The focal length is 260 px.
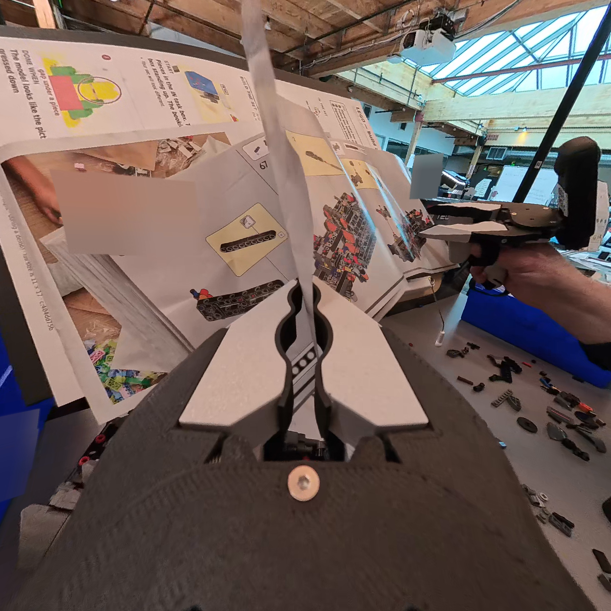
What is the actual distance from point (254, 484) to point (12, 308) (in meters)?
0.204

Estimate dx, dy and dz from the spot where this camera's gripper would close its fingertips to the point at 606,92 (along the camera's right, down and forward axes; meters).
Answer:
(5.431, -3.834, 4.480)

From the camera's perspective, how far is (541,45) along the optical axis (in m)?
4.761

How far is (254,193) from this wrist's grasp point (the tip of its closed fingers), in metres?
0.113

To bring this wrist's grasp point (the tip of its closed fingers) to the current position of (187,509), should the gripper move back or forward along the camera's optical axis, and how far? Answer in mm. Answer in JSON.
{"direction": "back", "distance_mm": 106}

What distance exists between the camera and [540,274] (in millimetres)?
329

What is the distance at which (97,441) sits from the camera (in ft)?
0.613

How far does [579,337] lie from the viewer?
34.1 centimetres

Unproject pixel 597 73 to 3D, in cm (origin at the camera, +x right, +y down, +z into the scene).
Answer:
(531.0, -422.2, 466.2)

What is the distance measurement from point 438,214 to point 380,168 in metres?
0.132

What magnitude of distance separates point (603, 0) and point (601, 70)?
10.471 ft

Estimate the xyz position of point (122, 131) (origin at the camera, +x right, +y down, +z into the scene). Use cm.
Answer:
(-14.5, -13.8, 20.3)

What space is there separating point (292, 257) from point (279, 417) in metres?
0.157

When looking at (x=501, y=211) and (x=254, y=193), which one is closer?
(x=254, y=193)

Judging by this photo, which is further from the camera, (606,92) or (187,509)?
(606,92)

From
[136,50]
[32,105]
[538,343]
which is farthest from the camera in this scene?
[538,343]

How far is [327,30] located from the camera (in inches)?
188.97

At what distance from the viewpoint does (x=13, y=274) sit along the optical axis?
16.1 centimetres

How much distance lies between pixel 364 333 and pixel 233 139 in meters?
0.225

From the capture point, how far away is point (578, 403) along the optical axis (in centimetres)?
42.1

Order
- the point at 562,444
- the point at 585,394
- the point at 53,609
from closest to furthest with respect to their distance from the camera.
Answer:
the point at 53,609 < the point at 562,444 < the point at 585,394

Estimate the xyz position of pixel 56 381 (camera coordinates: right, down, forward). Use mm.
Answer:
(-152, 46, 157)

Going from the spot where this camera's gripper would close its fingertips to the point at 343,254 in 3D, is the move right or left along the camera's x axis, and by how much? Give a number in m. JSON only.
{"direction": "right", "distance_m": 0.033}

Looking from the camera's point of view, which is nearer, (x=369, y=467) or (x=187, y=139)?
(x=369, y=467)

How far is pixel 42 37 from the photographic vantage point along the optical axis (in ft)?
0.677

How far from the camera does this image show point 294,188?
0.324ft

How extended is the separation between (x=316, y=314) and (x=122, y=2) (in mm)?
7466
